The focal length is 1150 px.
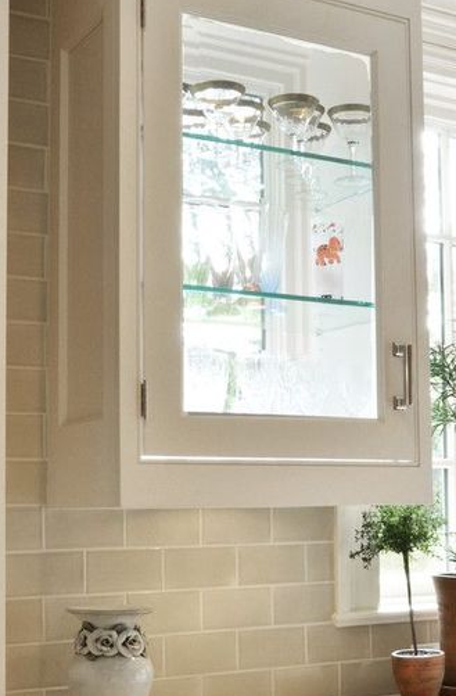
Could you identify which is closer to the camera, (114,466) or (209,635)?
(114,466)

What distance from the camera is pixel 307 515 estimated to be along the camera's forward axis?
2581 millimetres

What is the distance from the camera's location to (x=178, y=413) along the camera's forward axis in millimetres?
2012

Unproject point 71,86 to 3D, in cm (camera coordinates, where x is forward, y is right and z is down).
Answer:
(230, -31, -51)

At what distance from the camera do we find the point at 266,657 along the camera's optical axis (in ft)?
8.10

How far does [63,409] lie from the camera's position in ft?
7.27

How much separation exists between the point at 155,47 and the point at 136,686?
115 cm

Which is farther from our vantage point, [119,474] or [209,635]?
[209,635]

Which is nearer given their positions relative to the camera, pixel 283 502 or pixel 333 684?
pixel 283 502

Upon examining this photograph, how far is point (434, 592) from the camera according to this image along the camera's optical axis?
2.78m

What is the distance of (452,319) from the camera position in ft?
10.1

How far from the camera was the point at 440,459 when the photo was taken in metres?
2.99

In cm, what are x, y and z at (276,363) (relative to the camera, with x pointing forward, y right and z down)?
(214, 9, 3)

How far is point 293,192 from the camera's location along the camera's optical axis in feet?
7.30

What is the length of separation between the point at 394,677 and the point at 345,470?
2.06 ft

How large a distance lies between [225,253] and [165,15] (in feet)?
1.43

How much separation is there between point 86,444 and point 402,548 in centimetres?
79

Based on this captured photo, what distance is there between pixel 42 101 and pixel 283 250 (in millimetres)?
596

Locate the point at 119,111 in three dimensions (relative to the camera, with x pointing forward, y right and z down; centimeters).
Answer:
(205, -19, -41)

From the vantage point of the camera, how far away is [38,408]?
2.27 metres

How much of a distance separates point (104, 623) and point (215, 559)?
1.43ft
